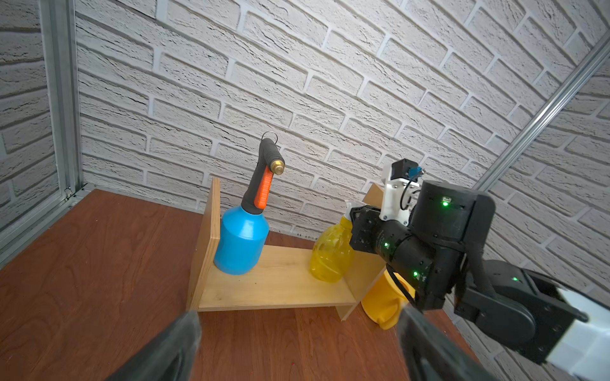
Compute the lateral displacement of the shelf rack @ (x=280, y=283) from the center of the fingertips. Report lengths in centimetres. Round it.
Answer: Left: 4 cm
Compute the lateral displacement of the yellow trigger bottle @ (x=329, y=254) from the center of the fingertips. Report lengths in centimetres. Round it.
Answer: Right: 6 cm
If the end effector travels 60 cm straight along where it's pointed, does it stop short of the shelf rack @ (x=280, y=283)? Reply YES or NO.
Answer: NO
Still short of the yellow trigger bottle @ (x=329, y=254) after the jaws advance 20 cm straight ahead? Reply YES or NO.
Answer: YES
